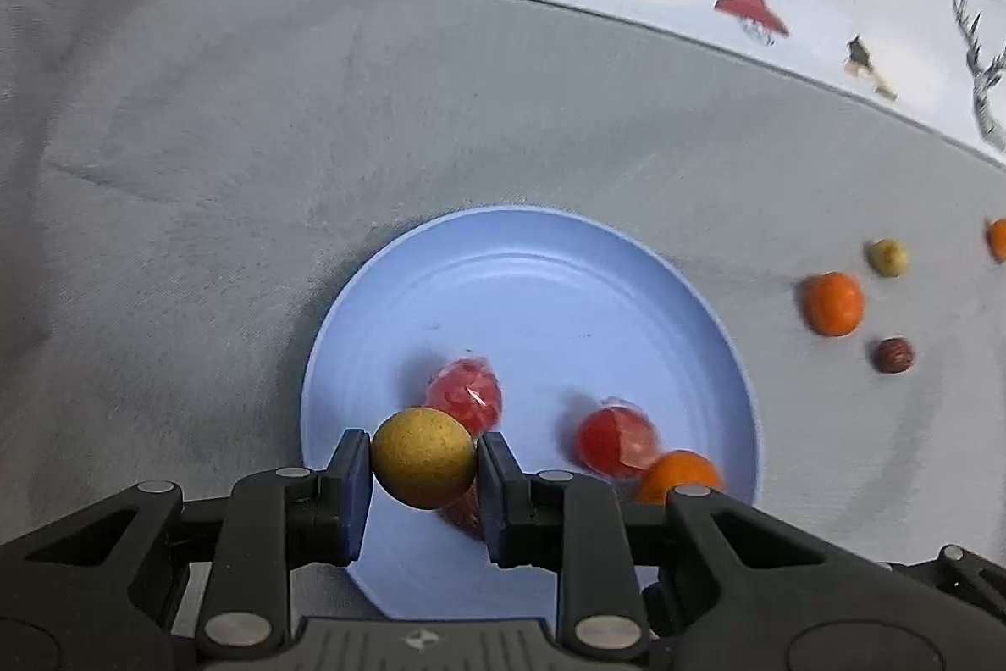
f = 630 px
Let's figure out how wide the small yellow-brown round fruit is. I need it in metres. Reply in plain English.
Somewhere near 0.024 m.
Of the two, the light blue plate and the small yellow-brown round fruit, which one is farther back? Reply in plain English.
The light blue plate, I'd say.
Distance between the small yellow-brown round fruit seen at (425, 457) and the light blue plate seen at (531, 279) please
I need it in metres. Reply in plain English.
Roughly 0.161 m in a straight line.
